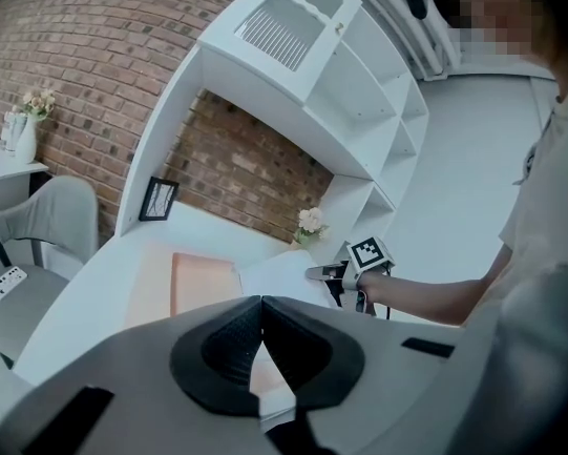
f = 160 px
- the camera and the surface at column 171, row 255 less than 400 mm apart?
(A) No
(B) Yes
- B
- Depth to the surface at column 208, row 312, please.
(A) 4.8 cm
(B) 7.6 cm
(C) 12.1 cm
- B
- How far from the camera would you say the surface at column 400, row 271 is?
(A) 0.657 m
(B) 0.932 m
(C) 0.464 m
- B
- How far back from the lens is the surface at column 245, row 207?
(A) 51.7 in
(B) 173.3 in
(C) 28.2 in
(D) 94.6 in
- C
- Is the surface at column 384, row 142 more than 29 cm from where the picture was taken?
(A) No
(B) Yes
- B
